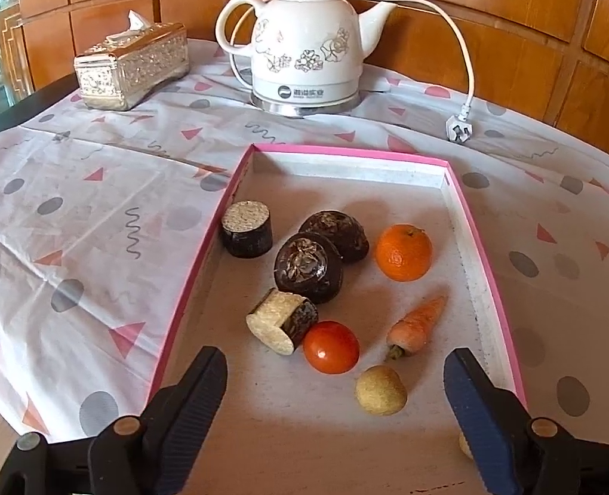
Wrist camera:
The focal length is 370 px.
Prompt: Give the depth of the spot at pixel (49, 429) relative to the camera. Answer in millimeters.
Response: 177 mm

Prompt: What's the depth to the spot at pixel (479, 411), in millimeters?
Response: 79 mm

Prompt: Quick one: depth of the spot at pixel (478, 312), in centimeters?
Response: 22.4 cm

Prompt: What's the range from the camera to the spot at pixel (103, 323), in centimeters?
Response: 21.8 cm

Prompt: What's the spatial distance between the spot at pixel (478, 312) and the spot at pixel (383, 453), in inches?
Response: 4.6 in

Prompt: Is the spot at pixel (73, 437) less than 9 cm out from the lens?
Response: No

